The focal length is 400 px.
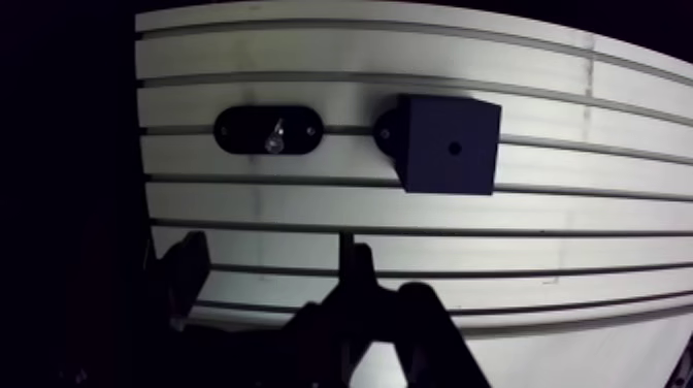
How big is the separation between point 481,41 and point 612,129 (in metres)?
0.18

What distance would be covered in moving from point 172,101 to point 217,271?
0.619 ft

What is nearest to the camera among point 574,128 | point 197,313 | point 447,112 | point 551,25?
point 447,112

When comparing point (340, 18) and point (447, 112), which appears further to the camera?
point (340, 18)

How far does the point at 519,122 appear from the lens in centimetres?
35.8

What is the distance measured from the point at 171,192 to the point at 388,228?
23.0 cm

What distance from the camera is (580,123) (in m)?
0.35

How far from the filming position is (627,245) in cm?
39.9

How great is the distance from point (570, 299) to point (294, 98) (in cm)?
40.0

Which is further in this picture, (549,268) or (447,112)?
(549,268)

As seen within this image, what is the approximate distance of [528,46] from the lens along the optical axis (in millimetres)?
333

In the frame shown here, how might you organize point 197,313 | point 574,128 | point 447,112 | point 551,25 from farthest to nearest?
1. point 197,313
2. point 574,128
3. point 551,25
4. point 447,112

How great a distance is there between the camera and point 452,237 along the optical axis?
15.71 inches

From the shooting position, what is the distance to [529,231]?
40.1 cm

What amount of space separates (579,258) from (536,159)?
0.14m

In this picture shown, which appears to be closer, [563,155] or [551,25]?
[551,25]

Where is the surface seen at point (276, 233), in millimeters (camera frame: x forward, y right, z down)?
(401, -67, 29)

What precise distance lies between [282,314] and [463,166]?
260mm

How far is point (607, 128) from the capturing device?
35.4 centimetres

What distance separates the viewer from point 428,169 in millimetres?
304

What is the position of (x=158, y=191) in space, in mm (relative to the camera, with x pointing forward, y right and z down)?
(388, -196, -14)

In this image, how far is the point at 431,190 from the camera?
31.0 cm

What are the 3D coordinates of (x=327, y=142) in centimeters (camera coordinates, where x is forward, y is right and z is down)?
(37.1, -1.4, -5.8)
